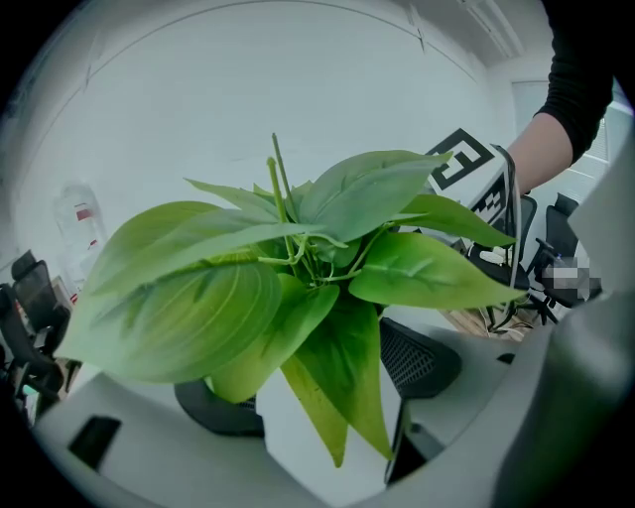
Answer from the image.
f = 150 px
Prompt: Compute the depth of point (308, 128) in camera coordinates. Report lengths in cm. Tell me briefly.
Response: The camera is separated from point (308, 128) by 59.8 centimetres.

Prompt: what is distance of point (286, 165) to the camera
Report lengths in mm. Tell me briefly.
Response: Point (286, 165) is at a depth of 663 millimetres.

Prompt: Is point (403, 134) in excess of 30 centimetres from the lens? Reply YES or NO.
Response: YES

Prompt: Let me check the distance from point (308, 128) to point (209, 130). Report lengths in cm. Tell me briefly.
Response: Measured point to point, point (308, 128) and point (209, 130) are 47.3 centimetres apart.

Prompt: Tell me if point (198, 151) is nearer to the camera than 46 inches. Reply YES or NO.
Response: YES

